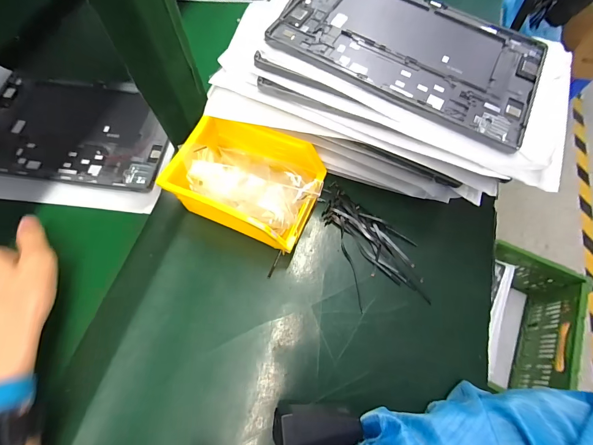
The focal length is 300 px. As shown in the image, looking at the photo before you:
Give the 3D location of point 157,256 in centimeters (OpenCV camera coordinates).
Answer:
(-15.1, 3.7, 33.0)

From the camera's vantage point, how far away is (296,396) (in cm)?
28.8

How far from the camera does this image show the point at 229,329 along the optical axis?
31.1cm

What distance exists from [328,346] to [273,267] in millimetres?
99

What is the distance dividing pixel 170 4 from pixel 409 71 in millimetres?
217

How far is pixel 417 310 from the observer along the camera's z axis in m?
0.323

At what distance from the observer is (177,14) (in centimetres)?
24.0

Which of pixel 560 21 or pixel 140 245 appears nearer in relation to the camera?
pixel 140 245

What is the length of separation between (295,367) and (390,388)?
0.300 feet

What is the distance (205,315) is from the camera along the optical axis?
1.024 ft

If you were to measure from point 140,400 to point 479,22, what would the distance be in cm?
51.6

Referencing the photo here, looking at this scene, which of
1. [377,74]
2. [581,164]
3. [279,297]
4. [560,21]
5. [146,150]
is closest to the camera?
[377,74]

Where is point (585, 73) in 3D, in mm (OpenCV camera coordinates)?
(1011, -523, 1064)

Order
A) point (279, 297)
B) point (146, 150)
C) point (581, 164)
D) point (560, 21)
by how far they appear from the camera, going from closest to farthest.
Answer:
point (279, 297) → point (146, 150) → point (560, 21) → point (581, 164)

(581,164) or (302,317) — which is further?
(581,164)

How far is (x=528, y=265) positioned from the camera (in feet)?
2.874

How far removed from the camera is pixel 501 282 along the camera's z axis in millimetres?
844

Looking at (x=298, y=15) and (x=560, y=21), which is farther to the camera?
(x=560, y=21)

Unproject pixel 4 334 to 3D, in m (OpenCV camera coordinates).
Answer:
(-0.238, 0.091, 0.247)

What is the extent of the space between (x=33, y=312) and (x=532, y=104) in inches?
19.16

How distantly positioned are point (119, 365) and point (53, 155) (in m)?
0.283

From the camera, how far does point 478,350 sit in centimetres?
31.0

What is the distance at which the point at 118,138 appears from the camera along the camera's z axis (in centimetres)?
40.3
